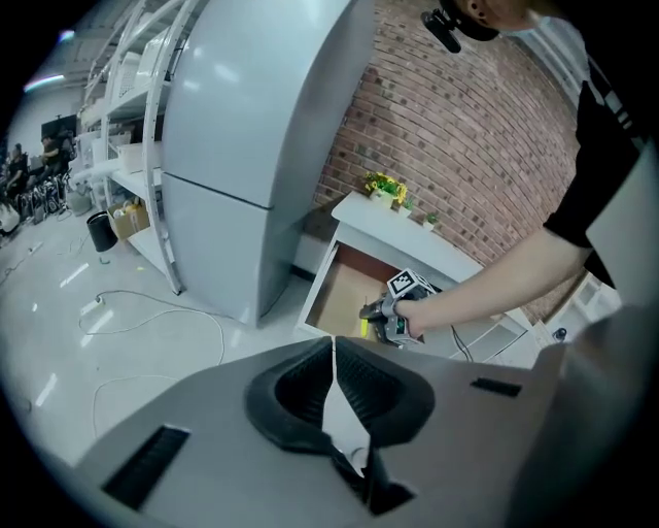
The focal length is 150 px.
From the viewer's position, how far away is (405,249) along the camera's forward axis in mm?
375

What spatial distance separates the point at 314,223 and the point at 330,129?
56.5cm

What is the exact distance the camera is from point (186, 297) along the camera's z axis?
72.2cm

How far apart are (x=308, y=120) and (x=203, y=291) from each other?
2.843ft

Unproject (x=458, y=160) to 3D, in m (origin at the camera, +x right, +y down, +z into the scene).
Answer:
(0.714, -0.575, 0.621)

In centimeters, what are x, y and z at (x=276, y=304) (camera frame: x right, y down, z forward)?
(-34.0, 26.0, 93.5)

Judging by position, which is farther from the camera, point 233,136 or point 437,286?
point 437,286

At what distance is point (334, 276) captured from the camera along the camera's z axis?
21.91 inches

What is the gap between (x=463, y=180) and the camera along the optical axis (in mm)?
670

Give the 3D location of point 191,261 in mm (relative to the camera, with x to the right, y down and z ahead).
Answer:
(-621, -10, 556)

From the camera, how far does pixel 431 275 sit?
0.412 metres

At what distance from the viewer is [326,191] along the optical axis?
0.880m

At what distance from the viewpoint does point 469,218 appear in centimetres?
76.6

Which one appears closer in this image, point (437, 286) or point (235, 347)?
point (437, 286)

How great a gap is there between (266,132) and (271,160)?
66mm

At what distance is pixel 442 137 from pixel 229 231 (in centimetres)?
109.1

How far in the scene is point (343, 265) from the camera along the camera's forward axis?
58.7 centimetres

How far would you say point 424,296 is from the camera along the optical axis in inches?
12.84

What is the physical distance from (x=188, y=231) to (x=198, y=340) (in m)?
0.570

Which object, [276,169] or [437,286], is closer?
[276,169]

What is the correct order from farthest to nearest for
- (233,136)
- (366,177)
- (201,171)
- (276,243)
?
(366,177) → (276,243) → (201,171) → (233,136)

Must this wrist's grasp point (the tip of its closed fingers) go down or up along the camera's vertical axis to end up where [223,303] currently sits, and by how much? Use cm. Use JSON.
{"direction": "down", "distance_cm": 14.6}

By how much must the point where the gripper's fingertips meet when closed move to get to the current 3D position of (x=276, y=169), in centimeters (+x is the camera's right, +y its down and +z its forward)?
(-13.3, -27.2, 20.8)

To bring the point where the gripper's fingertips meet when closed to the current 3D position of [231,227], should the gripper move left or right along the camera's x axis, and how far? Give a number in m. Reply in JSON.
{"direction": "left", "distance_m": 0.308}

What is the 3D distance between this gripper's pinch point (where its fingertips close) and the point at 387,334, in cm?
27.8

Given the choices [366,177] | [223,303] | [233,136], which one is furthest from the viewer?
[366,177]

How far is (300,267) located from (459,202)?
1.171m
